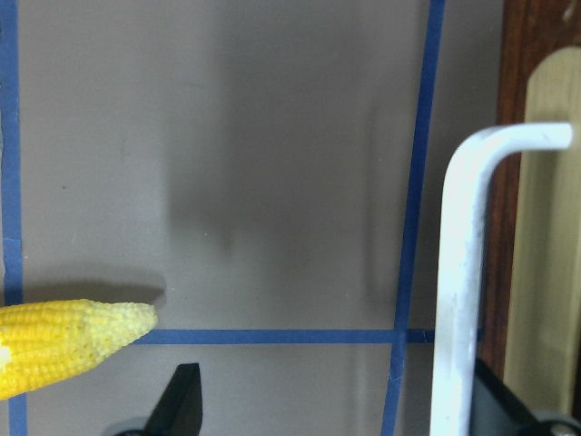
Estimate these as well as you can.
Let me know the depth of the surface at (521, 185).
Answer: ~18.2 cm
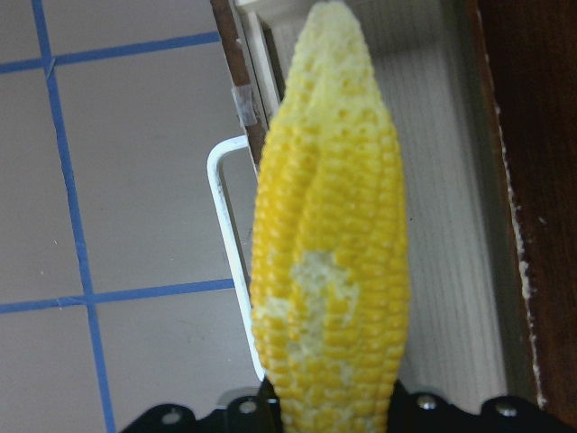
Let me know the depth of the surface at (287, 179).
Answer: ~11.2 cm
